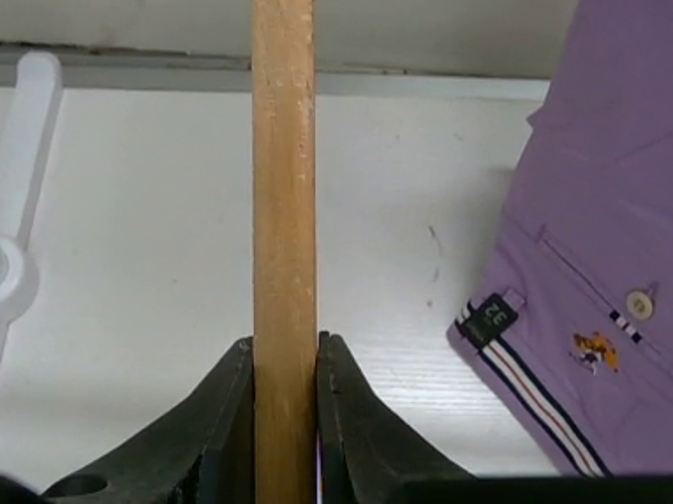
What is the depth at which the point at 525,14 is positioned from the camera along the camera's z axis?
53.0cm

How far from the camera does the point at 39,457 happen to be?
1.405ft

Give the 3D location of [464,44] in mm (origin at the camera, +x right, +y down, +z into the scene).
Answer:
(102, -166, 562)

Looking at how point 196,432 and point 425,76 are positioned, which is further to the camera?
point 425,76

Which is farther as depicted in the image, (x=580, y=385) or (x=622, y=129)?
(x=580, y=385)

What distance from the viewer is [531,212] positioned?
397 millimetres

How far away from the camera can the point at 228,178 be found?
51.5 centimetres

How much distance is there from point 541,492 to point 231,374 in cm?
9.0

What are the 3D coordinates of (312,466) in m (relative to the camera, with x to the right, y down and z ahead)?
(-0.004, 0.039, 0.125)

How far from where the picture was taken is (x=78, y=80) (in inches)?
21.99

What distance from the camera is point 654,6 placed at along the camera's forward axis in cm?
28.6

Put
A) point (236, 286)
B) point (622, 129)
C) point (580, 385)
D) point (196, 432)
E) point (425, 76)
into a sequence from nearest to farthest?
point (196, 432), point (622, 129), point (580, 385), point (236, 286), point (425, 76)

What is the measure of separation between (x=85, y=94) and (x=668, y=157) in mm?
431

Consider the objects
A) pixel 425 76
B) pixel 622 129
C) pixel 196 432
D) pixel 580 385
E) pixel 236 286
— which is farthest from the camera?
pixel 425 76

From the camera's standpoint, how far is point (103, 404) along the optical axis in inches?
17.43

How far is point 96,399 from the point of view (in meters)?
0.44

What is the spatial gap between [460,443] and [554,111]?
0.680ft

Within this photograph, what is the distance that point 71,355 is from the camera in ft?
1.50

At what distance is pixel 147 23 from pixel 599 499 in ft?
1.91

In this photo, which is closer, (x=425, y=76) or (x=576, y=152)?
(x=576, y=152)

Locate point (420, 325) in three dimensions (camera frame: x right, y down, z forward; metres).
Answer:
(0.055, 0.049, 0.466)

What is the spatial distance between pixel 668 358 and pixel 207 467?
32.6 centimetres

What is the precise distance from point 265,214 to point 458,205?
38.9 cm
